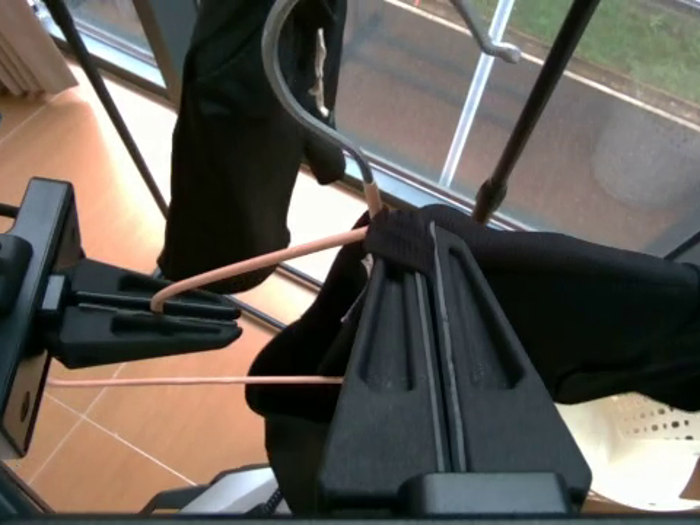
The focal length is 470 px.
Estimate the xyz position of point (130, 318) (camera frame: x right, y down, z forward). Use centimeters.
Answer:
(-11.5, 3.0, 25.7)

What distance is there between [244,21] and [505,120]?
90.5 cm

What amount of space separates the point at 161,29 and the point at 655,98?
1.262 meters

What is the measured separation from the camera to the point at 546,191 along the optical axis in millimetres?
1310

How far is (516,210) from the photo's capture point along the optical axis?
1.445 m

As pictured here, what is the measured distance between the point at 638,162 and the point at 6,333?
123.7cm

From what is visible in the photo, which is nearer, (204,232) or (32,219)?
(32,219)

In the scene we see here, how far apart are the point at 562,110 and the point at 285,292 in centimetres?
90.5

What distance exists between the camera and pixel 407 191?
5.074ft

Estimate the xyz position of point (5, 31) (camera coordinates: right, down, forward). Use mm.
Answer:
(-1061, -714, 1525)

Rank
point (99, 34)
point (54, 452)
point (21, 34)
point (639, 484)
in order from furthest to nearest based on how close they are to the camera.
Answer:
point (99, 34), point (21, 34), point (54, 452), point (639, 484)

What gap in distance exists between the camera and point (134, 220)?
154.6cm

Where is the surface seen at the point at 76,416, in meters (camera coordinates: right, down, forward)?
(-0.705, 0.398, 1.262)

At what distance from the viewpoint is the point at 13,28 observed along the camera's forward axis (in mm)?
1519

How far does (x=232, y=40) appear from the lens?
17.75 inches

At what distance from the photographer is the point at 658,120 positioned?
972mm

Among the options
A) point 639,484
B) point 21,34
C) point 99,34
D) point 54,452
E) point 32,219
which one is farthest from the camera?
point 99,34

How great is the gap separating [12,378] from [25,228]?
0.281 ft

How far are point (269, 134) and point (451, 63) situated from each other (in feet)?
2.501

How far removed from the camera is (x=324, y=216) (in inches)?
61.77

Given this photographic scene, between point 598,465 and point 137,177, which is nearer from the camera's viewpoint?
point 598,465

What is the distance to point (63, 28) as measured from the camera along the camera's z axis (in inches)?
32.45

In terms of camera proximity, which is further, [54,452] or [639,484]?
[54,452]
